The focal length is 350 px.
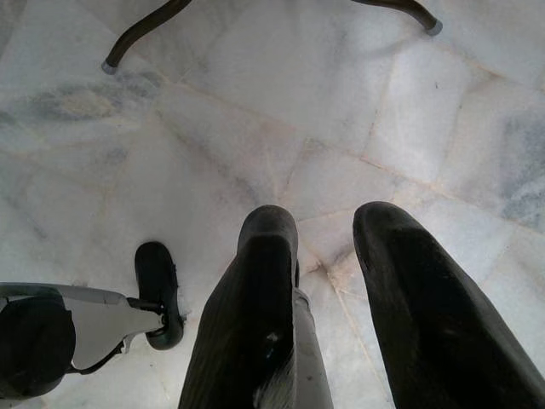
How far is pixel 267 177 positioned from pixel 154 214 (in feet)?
0.74

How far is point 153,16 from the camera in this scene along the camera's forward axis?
540mm

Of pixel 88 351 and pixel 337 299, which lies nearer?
pixel 88 351

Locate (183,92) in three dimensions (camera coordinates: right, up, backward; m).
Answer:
(-0.171, 0.208, -0.657)

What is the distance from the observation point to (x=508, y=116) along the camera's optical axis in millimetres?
641

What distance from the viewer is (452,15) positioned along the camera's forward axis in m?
0.65

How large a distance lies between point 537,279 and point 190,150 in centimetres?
68.2

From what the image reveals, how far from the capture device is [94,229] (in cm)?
64.8

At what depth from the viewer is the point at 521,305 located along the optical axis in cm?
61.8

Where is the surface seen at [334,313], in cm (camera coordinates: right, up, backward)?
(11.2, -20.4, -62.2)

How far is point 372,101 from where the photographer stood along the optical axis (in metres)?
0.65

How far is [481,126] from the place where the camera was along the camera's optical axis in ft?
2.10

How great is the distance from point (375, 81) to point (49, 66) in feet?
2.09

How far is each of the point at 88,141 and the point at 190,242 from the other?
0.28m

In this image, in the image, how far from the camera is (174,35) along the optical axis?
26.19 inches

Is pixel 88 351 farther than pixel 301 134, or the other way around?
pixel 301 134

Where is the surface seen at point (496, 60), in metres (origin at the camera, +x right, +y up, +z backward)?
(0.425, 0.265, -0.647)

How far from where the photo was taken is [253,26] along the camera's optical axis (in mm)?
662

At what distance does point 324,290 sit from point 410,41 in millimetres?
499

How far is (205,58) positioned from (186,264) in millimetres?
396
